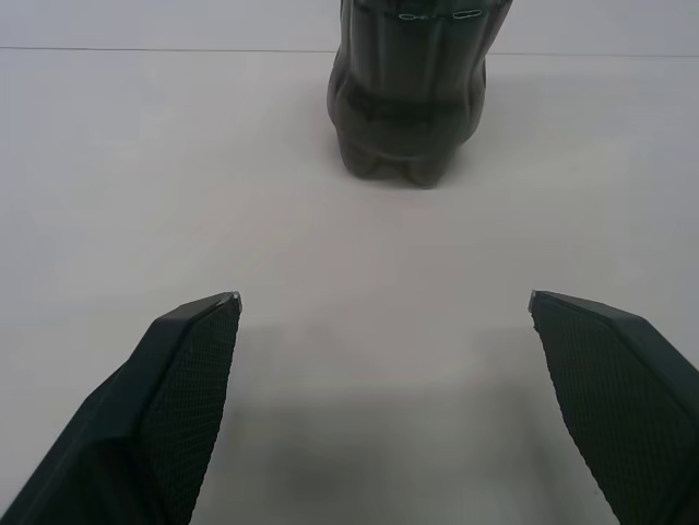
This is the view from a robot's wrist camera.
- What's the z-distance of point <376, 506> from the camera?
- Looks like 9.7 centimetres.
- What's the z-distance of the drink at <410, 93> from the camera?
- Looks like 12.1 centimetres.
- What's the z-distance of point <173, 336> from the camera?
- Looks like 7.1 centimetres.
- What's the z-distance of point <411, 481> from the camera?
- Looks like 10.3 centimetres.
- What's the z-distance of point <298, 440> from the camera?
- Looks like 10.0 centimetres.
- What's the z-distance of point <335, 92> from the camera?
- Looks like 13.6 centimetres.
